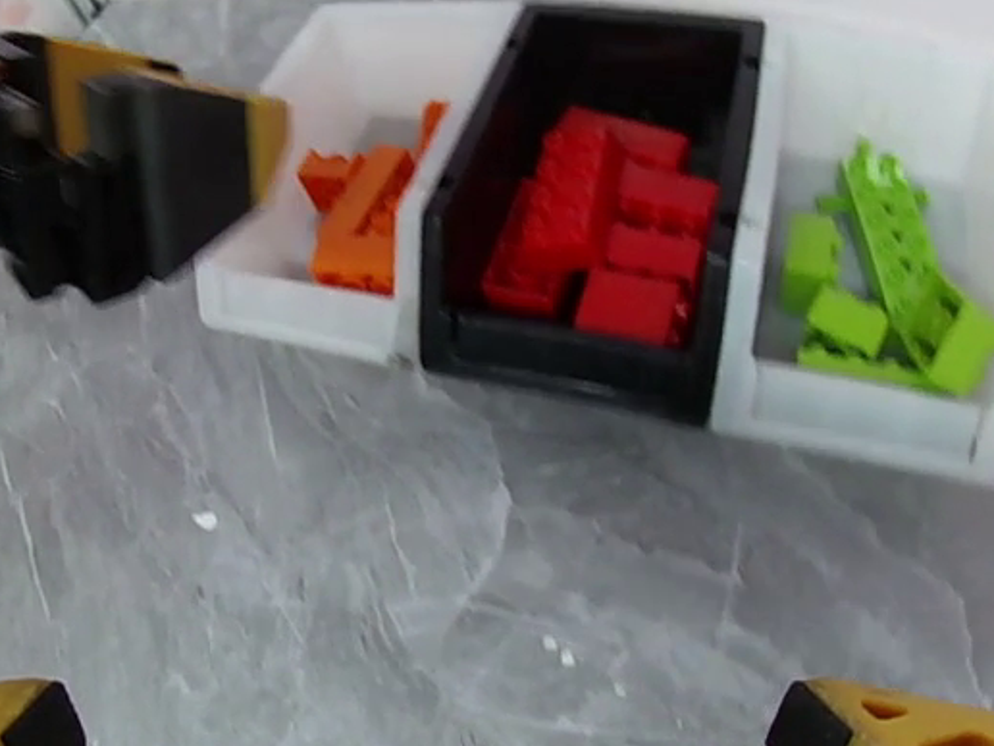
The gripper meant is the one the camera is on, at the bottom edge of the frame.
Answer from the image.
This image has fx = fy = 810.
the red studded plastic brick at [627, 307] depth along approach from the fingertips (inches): 9.0
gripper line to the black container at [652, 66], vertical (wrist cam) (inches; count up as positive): 1.4
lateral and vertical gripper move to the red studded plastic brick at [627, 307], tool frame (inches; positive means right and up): [3.2, -1.9]
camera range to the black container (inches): 14.2
